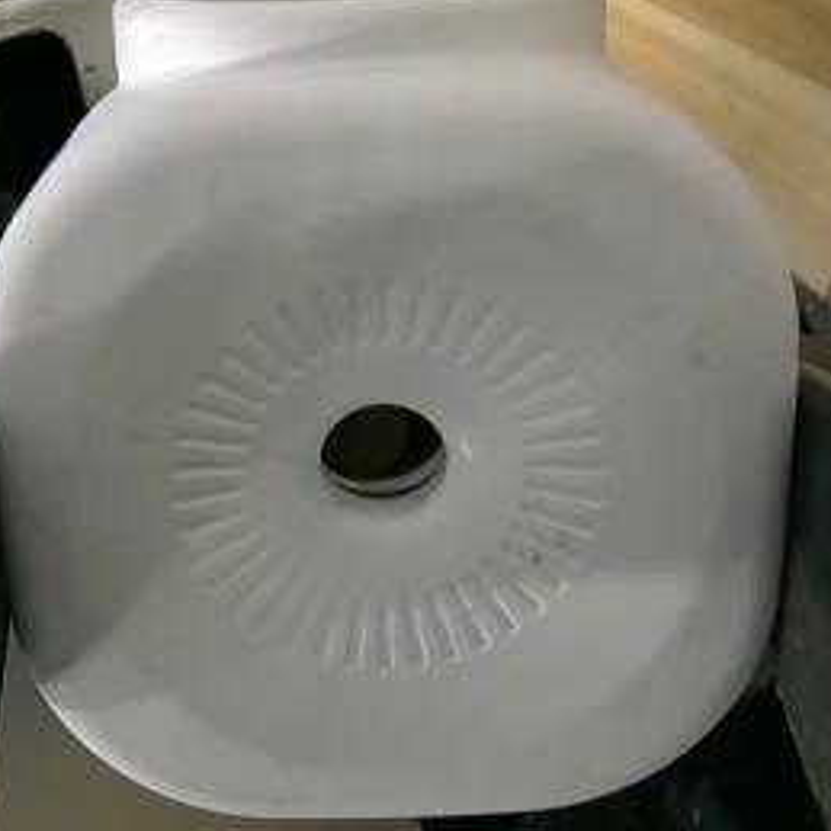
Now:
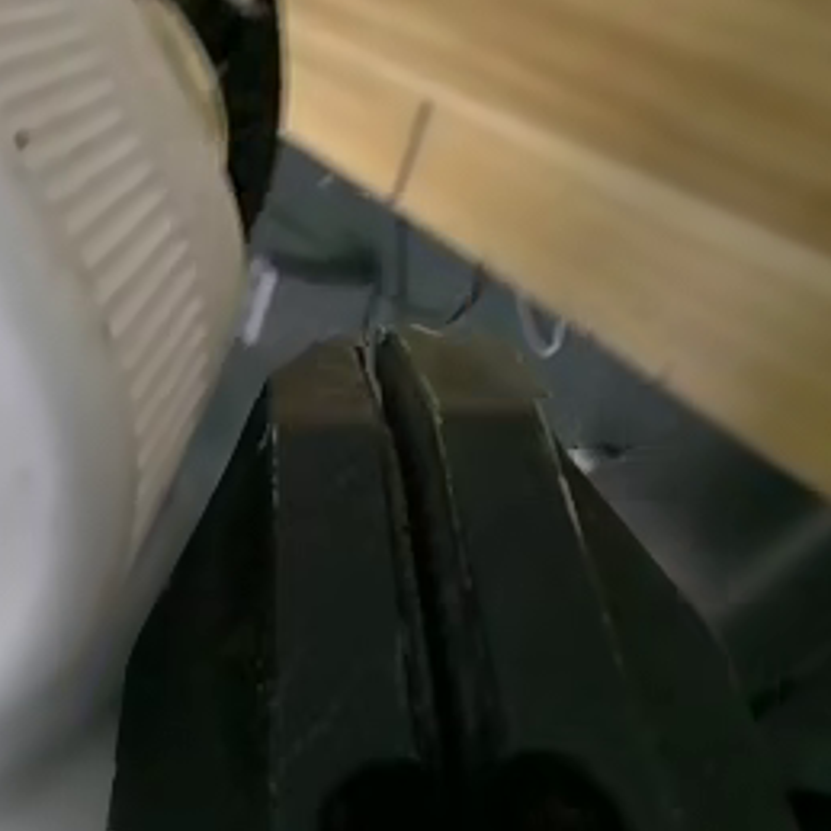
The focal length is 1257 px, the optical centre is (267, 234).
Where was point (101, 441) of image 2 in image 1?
moved
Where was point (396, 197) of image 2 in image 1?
hidden
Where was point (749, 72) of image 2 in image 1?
out of view
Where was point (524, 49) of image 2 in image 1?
out of view
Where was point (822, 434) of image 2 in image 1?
out of view
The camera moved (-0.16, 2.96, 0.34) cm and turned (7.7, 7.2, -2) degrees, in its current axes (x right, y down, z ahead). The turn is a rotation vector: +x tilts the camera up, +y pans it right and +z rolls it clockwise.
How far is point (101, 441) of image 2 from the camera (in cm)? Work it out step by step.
In image 1: it moved, so can't triangulate
Estimated depth ≈ 6.4 cm
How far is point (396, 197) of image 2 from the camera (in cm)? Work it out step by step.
In image 1: hidden, so can't triangulate
Estimated depth ≈ 54.1 cm
